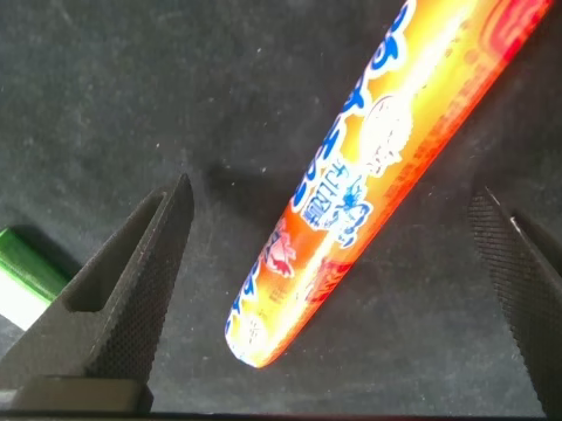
- Quick one: depth of the surface at (337, 42), in centimetres? A rough figure will do. Write numbers in words.
- Ten centimetres.
- How far into the scene is the surface at (38, 284), counting from the camera, in centimetres? A rough figure will do. Write numbers in words.
- Sixteen centimetres.
- The surface at (135, 75) is how far from the camera, in centimetres? A rough figure will do. Write numbers in words.
- Twelve centimetres.
